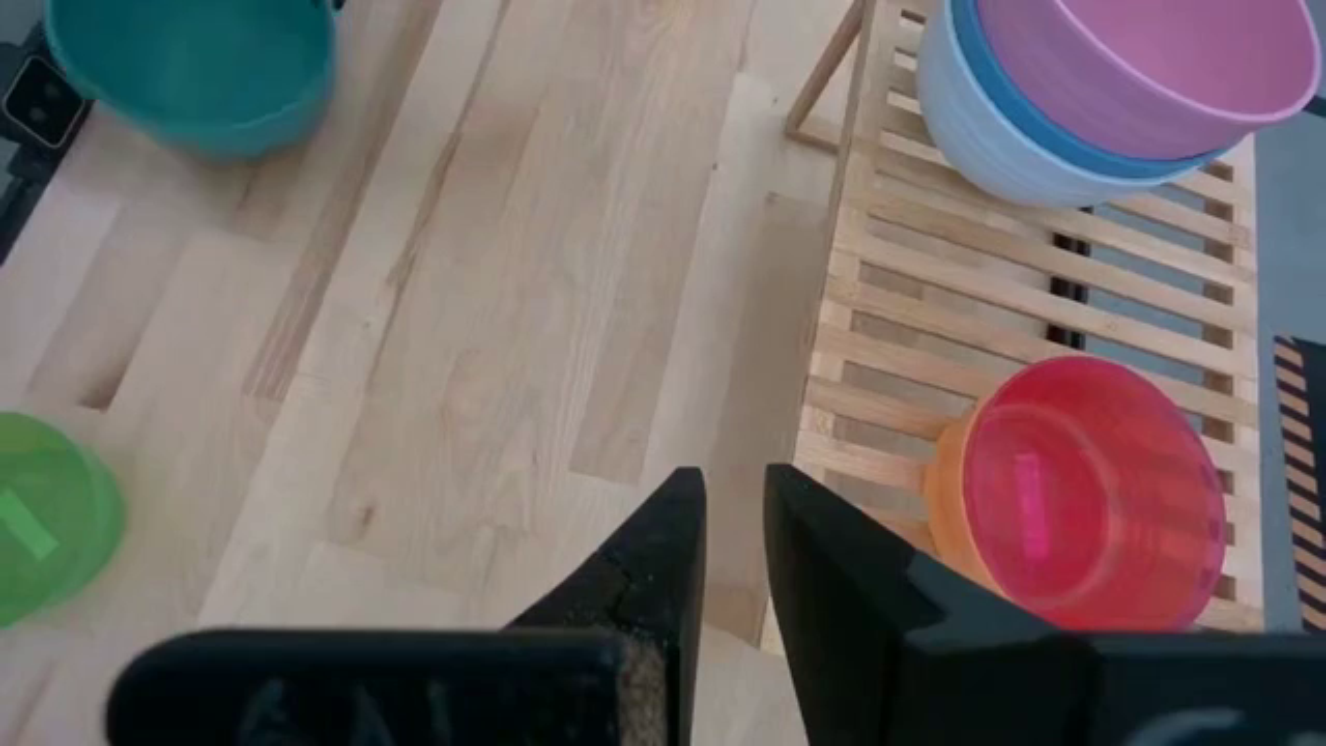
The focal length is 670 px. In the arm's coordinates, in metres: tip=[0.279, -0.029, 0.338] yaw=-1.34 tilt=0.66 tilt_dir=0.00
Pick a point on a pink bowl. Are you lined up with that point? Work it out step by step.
Pink bowl: pixel (1107, 63)
Spot straight below the gripper: (587, 550)
Error right in the picture ≈ 0.164 m
Error up in the picture ≈ 0.163 m
Picture right, in the arm's axes = (cos(yaw), sin(yaw)) = (cos(-1.34), sin(-1.34)) = (0.229, -0.973)
Picture up, in the arm's axes = (-sin(yaw), cos(yaw)) = (0.973, 0.229)
Move = error right × picture right + error up × picture up = 0.164 × (0.229, -0.973) + 0.163 × (0.973, 0.229) = (0.196, -0.122) m
Target = tip + move = (0.279, -0.029) + (0.196, -0.122) = (0.475, -0.151) m
Distance to move = √(0.196² + (-0.122)²) = 0.231 m
Lined up (within 0.02 m)? 0.231 ≥ 0.02, so no
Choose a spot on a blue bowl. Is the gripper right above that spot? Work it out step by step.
Blue bowl: pixel (1092, 158)
Spot straight below the gripper: (587, 550)
Error right in the picture ≈ 0.185 m
Error up in the picture ≈ 0.150 m
Picture right, in the arm's axes = (cos(yaw), sin(yaw)) = (cos(-1.34), sin(-1.34)) = (0.229, -0.973)
Picture up, in the arm's axes = (-sin(yaw), cos(yaw)) = (0.973, 0.229)
Move = error right × picture right + error up × picture up = 0.185 × (0.229, -0.973) + 0.150 × (0.973, 0.229) = (0.188, -0.146) m
Target = tip + move = (0.279, -0.029) + (0.188, -0.146) = (0.467, -0.175) m
Distance to move = √(0.188² + (-0.146)²) = 0.238 m
Lined up (within 0.02 m)? 0.238 ≥ 0.02, so no
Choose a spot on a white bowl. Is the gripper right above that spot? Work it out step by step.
White bowl: pixel (997, 156)
Spot straight below the gripper: (587, 550)
Error right in the picture ≈ 0.162 m
Error up in the picture ≈ 0.164 m
Picture right, in the arm's axes = (cos(yaw), sin(yaw)) = (cos(-1.34), sin(-1.34)) = (0.229, -0.973)
Picture up, in the arm's axes = (-sin(yaw), cos(yaw)) = (0.973, 0.229)
Move = error right × picture right + error up × picture up = 0.162 × (0.229, -0.973) + 0.164 × (0.973, 0.229) = (0.197, -0.120) m
Target = tip + move = (0.279, -0.029) + (0.197, -0.120) = (0.476, -0.149) m
Distance to move = √(0.197² + (-0.120)²) = 0.231 m
Lined up (within 0.02 m)? 0.231 ≥ 0.02, so no
